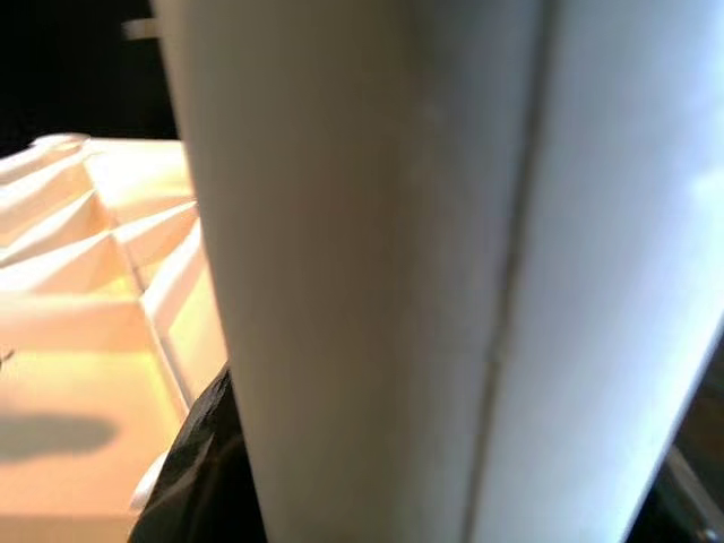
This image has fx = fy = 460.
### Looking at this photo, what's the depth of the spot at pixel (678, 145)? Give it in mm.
44 mm

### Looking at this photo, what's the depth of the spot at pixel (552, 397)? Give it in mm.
54 mm

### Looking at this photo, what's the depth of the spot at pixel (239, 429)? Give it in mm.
63 mm

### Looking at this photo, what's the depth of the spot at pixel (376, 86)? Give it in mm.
43 mm

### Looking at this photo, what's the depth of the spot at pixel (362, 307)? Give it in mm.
51 mm

